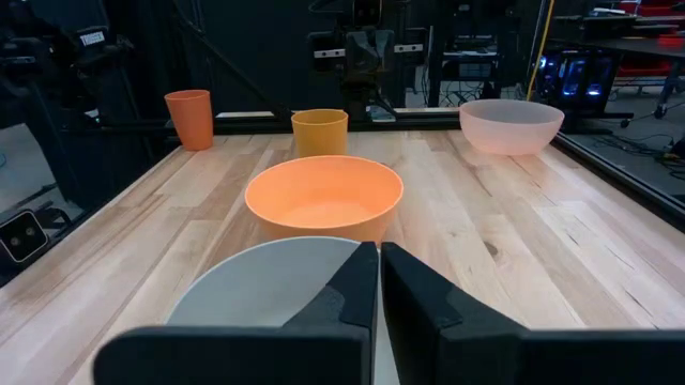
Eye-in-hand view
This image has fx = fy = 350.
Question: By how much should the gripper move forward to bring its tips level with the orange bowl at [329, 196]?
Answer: 32.9 cm

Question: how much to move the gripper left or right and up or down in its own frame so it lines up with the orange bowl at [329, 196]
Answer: 3.2 cm left and 10.4 cm down

